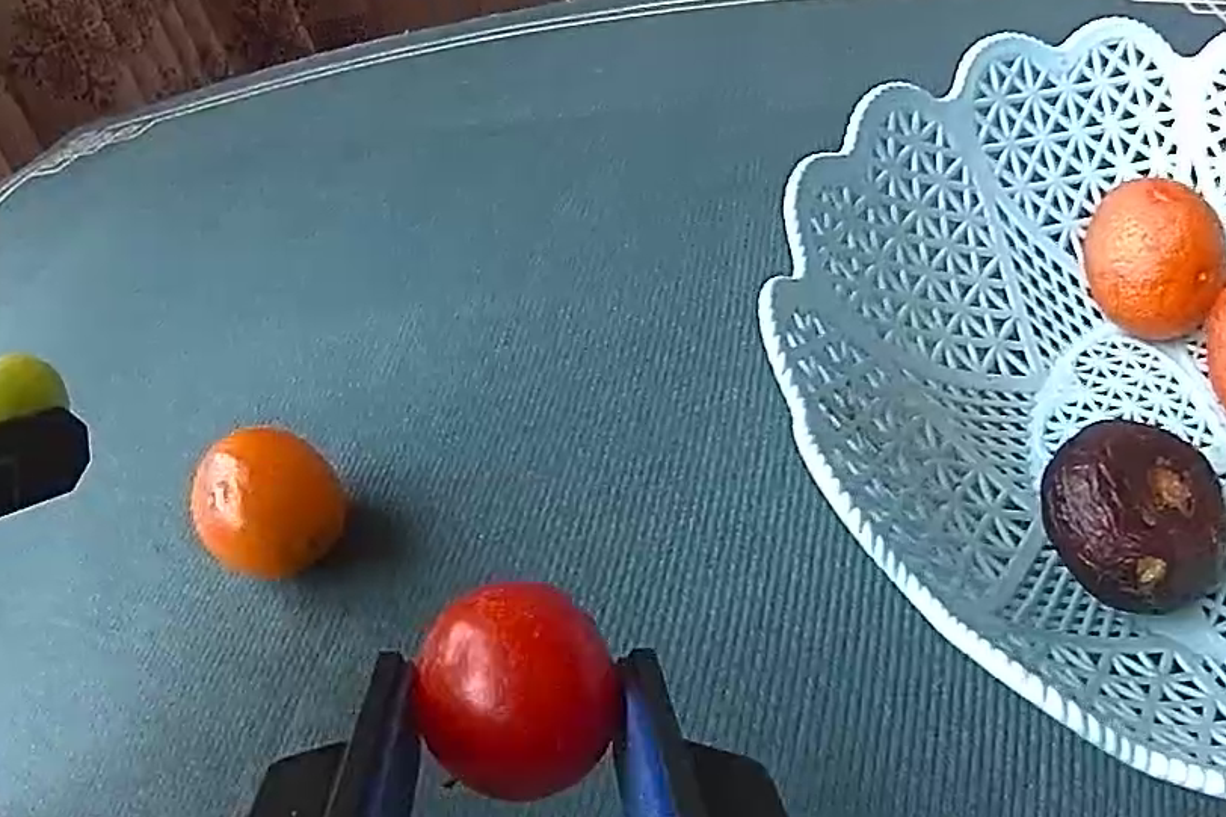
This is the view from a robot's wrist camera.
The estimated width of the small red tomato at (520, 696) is 2.5 cm.
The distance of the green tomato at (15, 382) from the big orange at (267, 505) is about 6.7 cm.
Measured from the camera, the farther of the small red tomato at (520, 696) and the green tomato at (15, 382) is the green tomato.
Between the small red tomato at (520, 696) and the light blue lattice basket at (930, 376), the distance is 13.1 cm.
